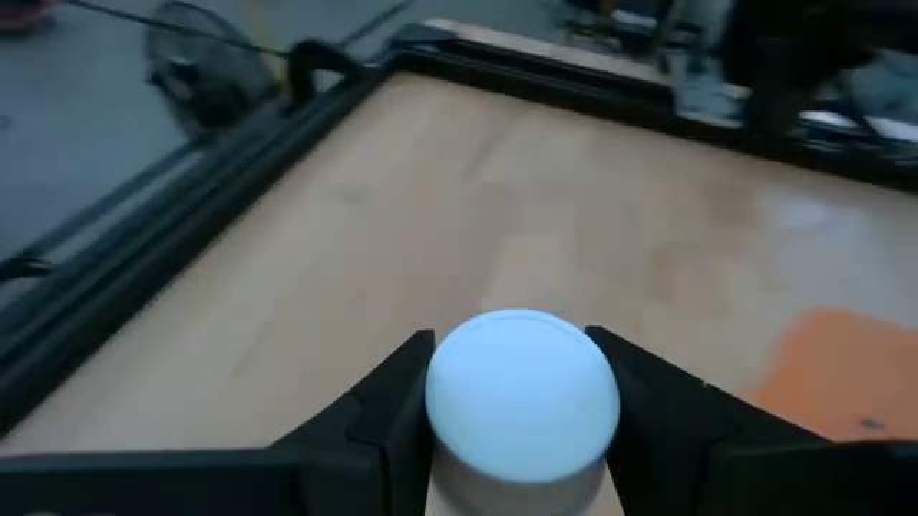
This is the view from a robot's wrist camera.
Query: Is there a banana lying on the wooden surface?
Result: No, there is no banana on the wooden surface.
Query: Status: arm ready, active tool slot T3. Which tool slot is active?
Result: Tool slot T3.
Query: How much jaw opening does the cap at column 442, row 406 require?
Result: About 3.3 centimetres, judging by the image.
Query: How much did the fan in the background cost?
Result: I can't tell what the fan cost from a photo.
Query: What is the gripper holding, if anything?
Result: It is holding an object with a round, pale top between its black fingers.
